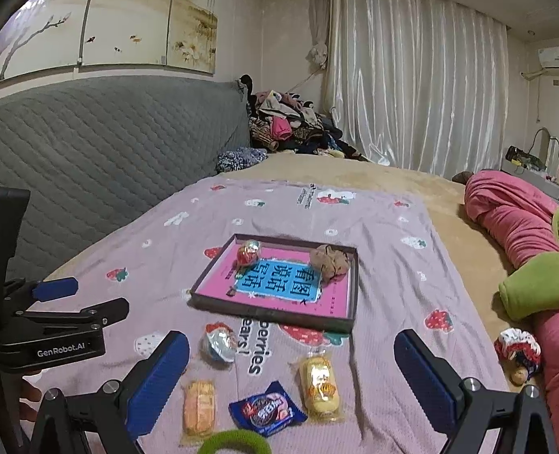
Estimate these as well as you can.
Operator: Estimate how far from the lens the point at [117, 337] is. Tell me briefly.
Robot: Estimated at 345 mm.
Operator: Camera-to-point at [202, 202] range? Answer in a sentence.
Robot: I'd estimate 874 mm.
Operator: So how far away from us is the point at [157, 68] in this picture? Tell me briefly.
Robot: Somewhere near 1106 mm.
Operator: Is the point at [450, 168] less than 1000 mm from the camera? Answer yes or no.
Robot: no
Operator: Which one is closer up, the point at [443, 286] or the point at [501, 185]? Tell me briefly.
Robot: The point at [443, 286], I think.
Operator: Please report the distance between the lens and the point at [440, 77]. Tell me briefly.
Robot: Roughly 1919 mm.
